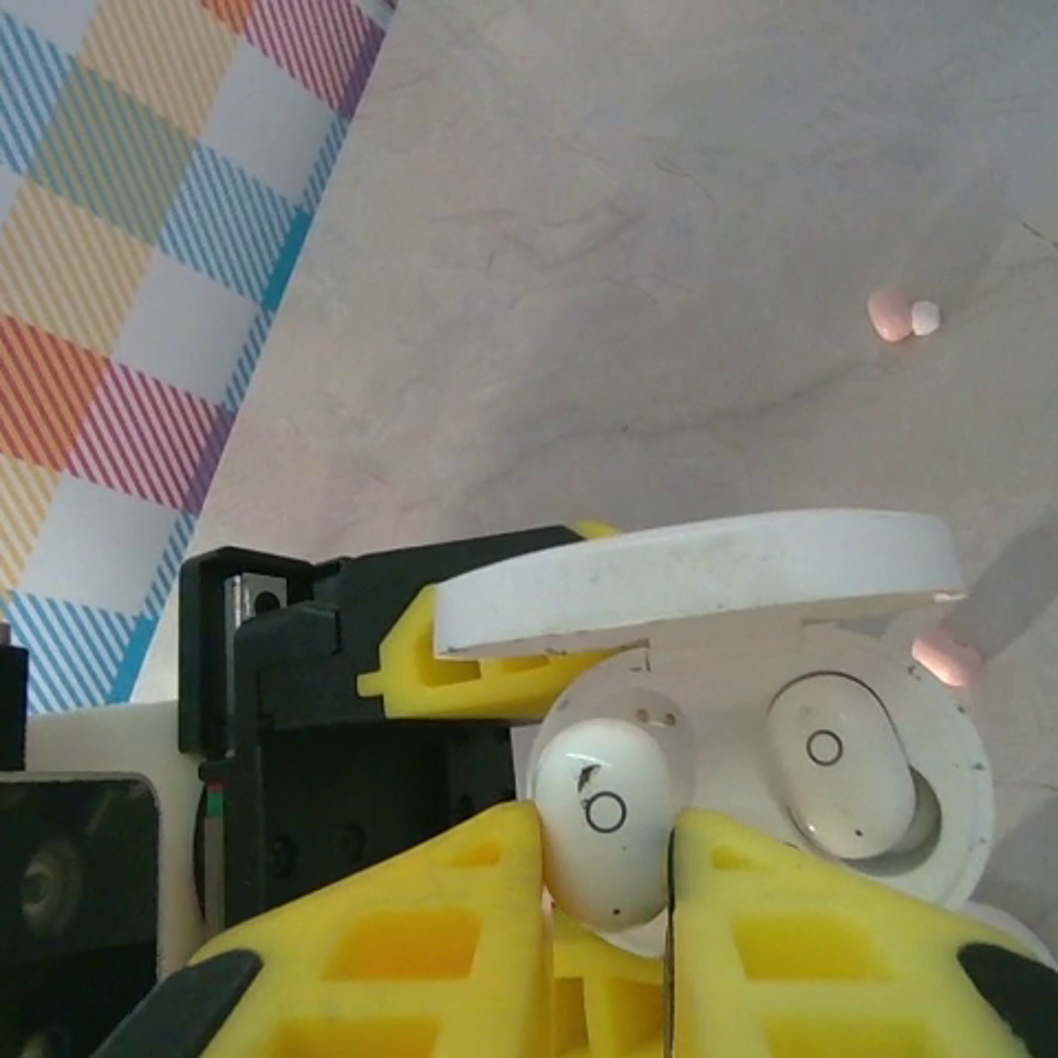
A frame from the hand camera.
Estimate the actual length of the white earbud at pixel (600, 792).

around 0.021 metres

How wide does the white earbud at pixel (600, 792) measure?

Around 0.013 metres across.

